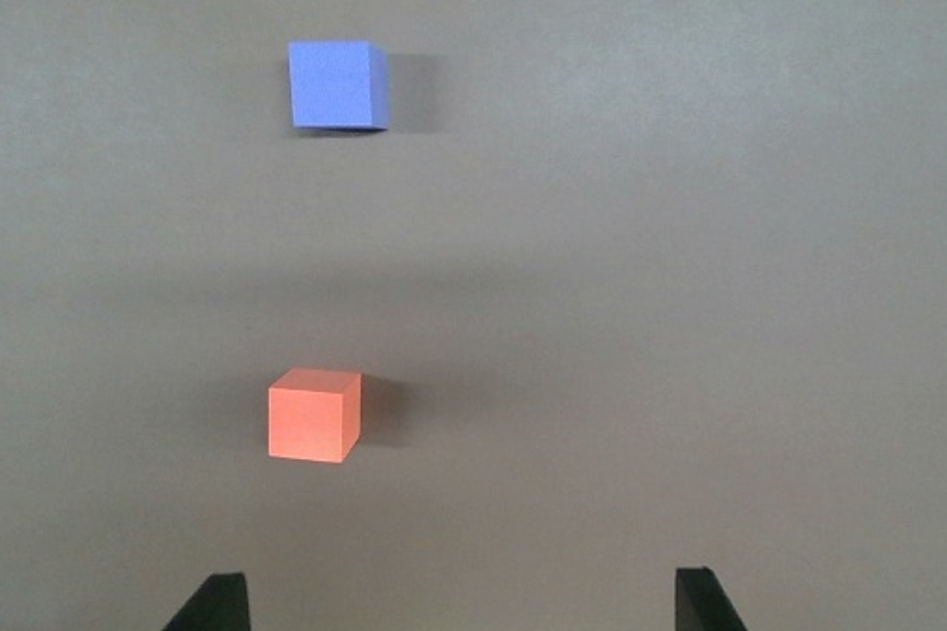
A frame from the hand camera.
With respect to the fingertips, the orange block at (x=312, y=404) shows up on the left side of the frame.
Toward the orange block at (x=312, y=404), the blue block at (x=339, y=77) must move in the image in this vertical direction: down.
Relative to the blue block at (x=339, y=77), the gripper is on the right.
